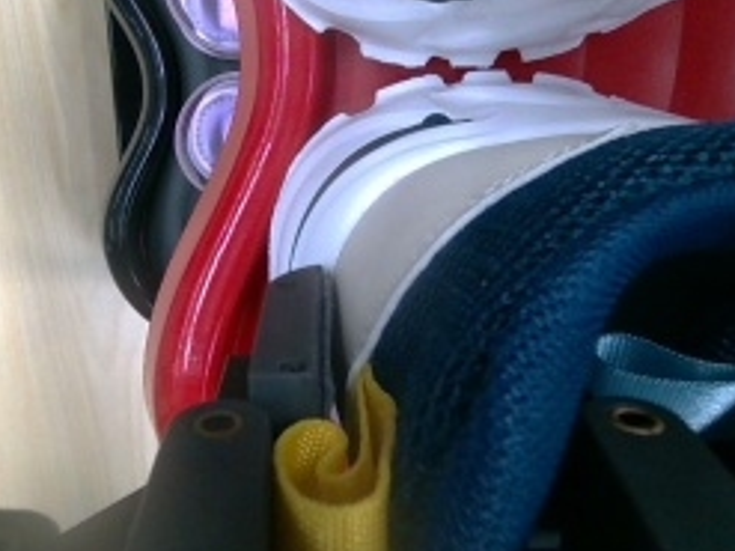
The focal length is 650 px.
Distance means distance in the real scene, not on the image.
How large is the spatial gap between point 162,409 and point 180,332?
1.8 cm

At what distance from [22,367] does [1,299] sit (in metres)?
0.049

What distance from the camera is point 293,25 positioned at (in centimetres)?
13.8

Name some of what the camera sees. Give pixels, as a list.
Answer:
- sneaker (507,204)

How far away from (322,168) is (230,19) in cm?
20.5

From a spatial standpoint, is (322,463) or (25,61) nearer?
(322,463)

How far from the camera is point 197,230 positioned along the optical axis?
148mm

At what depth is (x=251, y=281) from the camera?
0.482ft

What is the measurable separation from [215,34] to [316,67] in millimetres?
186

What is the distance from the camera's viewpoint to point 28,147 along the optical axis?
39.6 centimetres

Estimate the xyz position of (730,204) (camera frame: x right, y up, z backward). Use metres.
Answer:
(0.039, 0.008, -0.071)

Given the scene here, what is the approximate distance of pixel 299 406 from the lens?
80mm

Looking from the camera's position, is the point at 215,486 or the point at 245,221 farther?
the point at 245,221

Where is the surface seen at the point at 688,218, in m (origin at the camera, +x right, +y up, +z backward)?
(0.034, 0.006, -0.071)

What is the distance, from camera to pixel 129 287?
34.2cm

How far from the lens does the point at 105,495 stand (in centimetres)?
46.4

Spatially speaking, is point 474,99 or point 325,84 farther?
point 325,84

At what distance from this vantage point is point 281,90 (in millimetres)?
141
